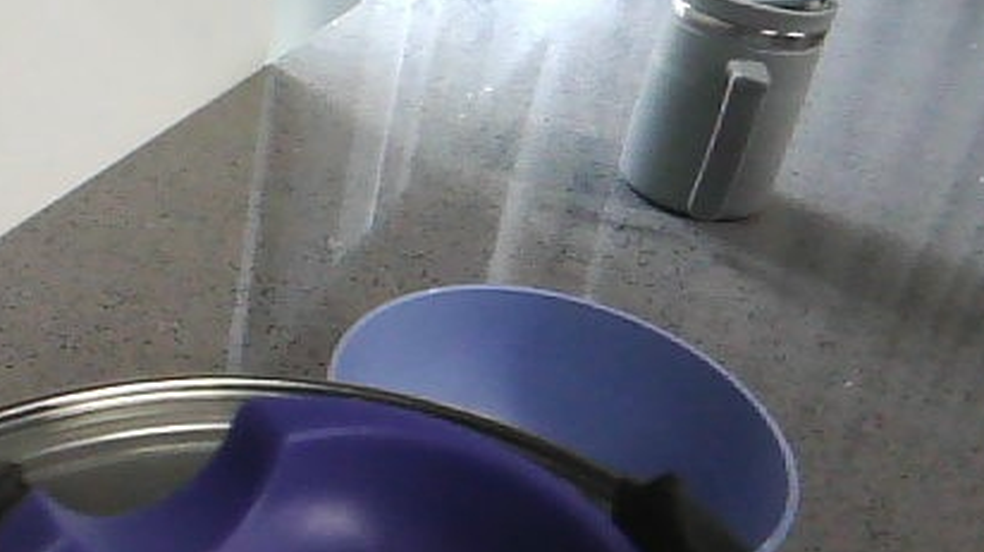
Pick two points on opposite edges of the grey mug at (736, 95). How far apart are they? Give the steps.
Actual size ~ 7.8 cm
Edges: (650, 68), (795, 115)
Size in the image = sqrt((795 - 650)**2 + (115 - 68)**2) = 152 px
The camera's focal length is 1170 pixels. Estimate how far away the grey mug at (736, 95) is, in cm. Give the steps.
Distance = focal length * actual size / size in the image = 1170 * 7.8 / 152 = 60.0 cm
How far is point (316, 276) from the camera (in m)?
0.543
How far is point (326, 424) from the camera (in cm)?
10.1
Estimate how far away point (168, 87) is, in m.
0.623
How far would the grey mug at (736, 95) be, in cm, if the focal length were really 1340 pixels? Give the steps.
Distance = focal length * actual size / size in the image = 1340 * 7.8 / 152 = 68.8 cm
